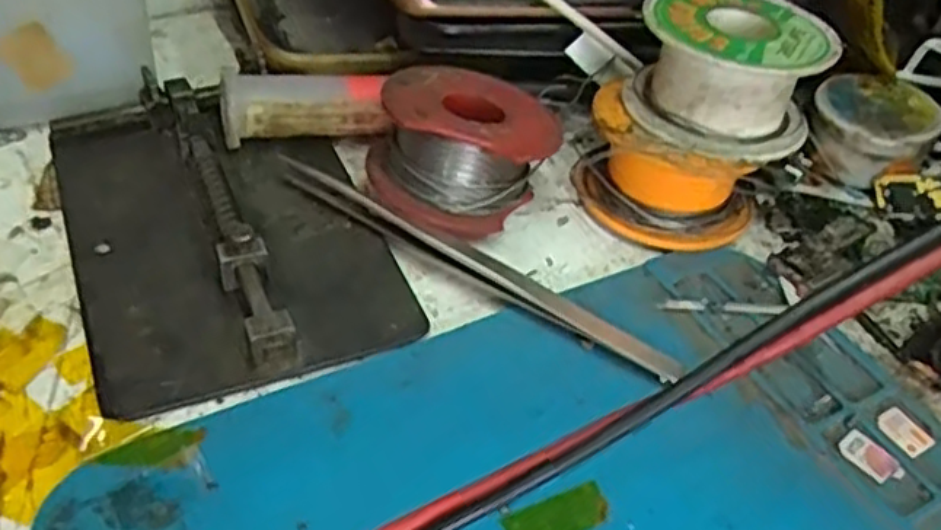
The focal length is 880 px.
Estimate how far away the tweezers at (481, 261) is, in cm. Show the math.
Opposite edges: (280, 158), (684, 374)
True span parallel to the image plane ≈ 12.5 cm
Apparent span = √((684 − 280)² + (374 − 158)²) = 458 px
Depth = focal length × true span ÷ apparent span = 880 × 12.5 ÷ 458 = 24.0 cm
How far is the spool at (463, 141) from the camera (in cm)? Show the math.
Opposite edges: (369, 147), (560, 147)
True span parallel to the image plane ≈ 5.5 cm
Apparent span = 560 − 369 = 191 px
Depth = focal length × true span ÷ apparent span = 880 × 5.5 ÷ 191 = 25.3 cm
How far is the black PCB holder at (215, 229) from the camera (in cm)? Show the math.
Opposite edges: (97, 404), (426, 315)
True span parallel to the image plane ≈ 9.3 cm
Apparent span = √((426 − 97)² + (404 − 315)²) = 341 px
Depth = focal length × true span ÷ apparent span = 880 × 9.3 ÷ 341 = 24.0 cm
